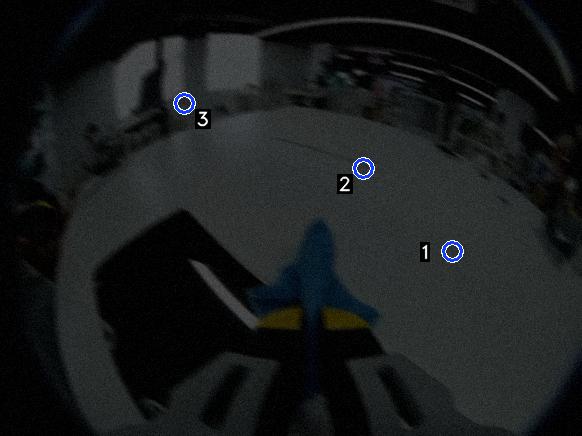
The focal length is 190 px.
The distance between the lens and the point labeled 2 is 337 millimetres.
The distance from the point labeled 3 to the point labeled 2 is 4980 millimetres.
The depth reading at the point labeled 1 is 184 millimetres.
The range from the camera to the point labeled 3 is 3300 millimetres.
